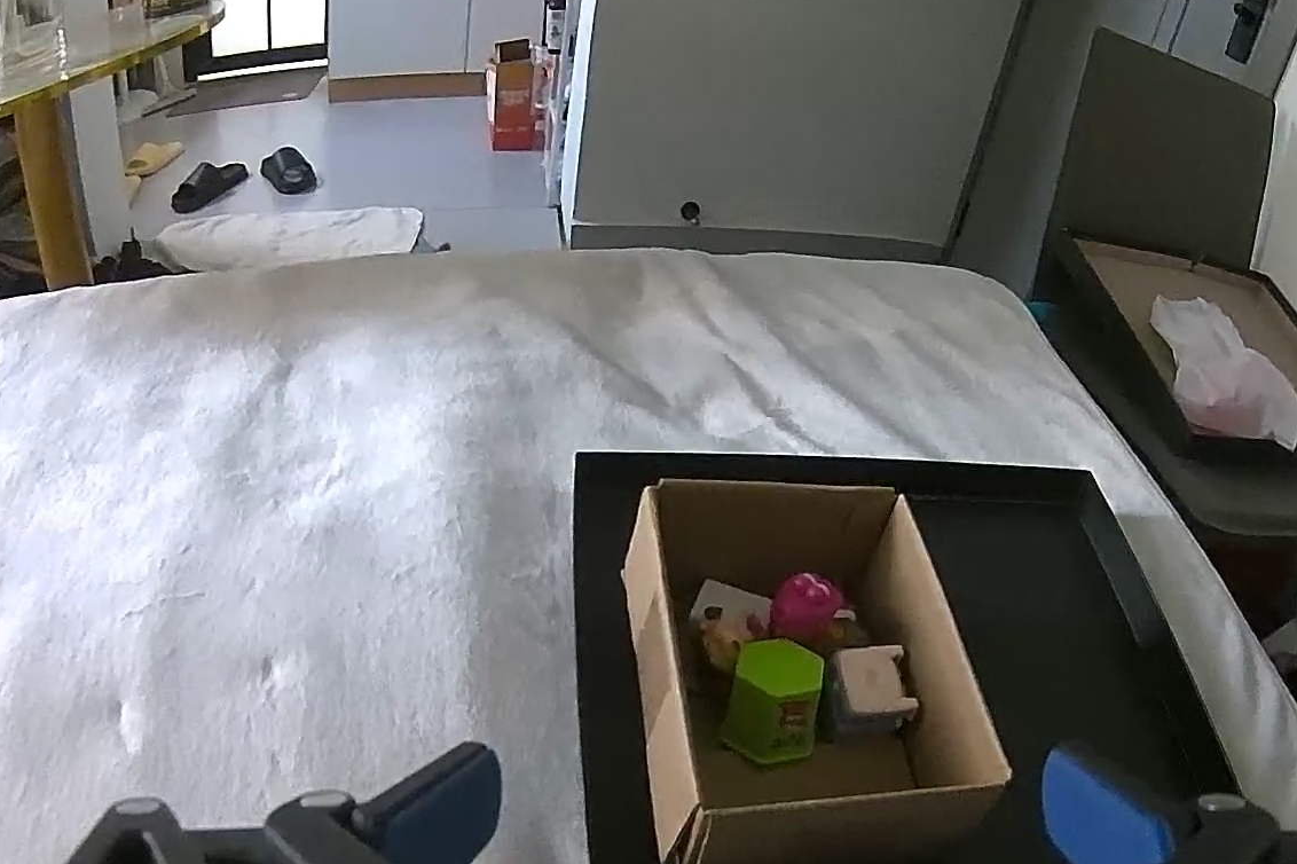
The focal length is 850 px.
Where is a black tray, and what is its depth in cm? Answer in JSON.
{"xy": [1060, 587], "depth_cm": 61.7}
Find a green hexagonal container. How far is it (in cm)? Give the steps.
Position in the image: (773, 701)
Edges: (760, 766), (789, 641)
Apparent size = sqrt((789 - 760)**2 + (766 - 641)**2) = 128 px
True size ~ 7.0 cm
Depth = focal length * true size / apparent size = 850 * 7.0 / 128 = 46.5 cm
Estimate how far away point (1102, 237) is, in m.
1.008
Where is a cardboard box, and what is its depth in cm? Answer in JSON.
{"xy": [825, 816], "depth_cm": 35.7}
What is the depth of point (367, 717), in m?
0.432
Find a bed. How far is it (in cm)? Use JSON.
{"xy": [269, 495], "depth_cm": 54.0}
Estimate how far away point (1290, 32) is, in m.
0.938
